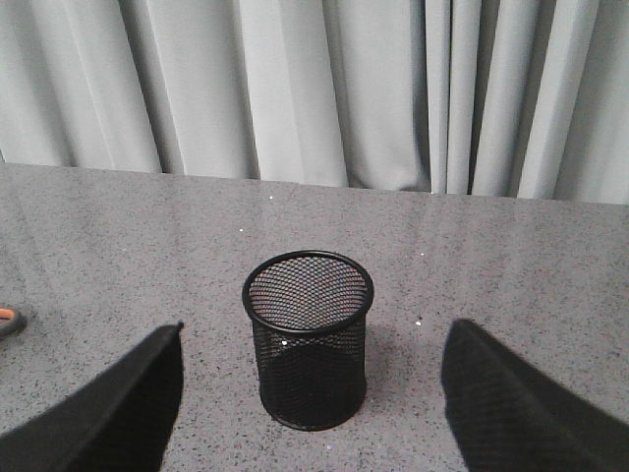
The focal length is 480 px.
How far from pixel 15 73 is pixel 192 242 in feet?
1.301

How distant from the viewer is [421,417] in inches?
13.59

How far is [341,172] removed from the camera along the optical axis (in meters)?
0.687

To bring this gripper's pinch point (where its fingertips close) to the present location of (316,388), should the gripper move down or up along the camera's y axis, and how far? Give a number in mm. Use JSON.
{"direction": "down", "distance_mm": 77}

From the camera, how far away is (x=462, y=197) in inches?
25.05

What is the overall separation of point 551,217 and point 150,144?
0.559 metres

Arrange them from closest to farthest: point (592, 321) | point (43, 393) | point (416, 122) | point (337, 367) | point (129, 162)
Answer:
1. point (337, 367)
2. point (43, 393)
3. point (592, 321)
4. point (416, 122)
5. point (129, 162)

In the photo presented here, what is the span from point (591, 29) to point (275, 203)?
1.388 ft

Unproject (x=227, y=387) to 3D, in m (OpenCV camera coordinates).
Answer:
(-0.070, 0.125, 0.373)

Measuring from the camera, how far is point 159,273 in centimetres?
50.6

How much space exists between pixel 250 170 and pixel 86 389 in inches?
25.71

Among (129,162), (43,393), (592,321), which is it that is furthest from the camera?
(129,162)

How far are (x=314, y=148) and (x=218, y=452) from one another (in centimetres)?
42.4

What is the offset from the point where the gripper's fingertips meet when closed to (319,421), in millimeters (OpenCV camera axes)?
(0, 104, 219)

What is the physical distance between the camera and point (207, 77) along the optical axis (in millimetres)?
644

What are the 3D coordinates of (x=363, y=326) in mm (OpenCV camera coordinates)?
(30, 67, 320)

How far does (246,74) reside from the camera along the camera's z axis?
0.659 meters

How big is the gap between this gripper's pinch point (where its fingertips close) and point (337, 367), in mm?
208

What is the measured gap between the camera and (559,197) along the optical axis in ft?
2.200

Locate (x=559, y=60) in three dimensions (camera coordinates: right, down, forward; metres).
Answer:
(0.281, -0.192, 0.565)

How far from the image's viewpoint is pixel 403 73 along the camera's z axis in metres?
0.622

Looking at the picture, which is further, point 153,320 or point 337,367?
point 153,320

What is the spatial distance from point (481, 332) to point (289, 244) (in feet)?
1.479

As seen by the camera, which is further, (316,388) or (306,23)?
(306,23)

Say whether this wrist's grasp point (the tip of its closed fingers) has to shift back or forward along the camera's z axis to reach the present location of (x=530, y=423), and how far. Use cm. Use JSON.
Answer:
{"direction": "back", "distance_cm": 4.3}

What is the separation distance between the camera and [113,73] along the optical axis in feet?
2.150

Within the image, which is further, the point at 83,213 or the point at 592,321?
the point at 83,213
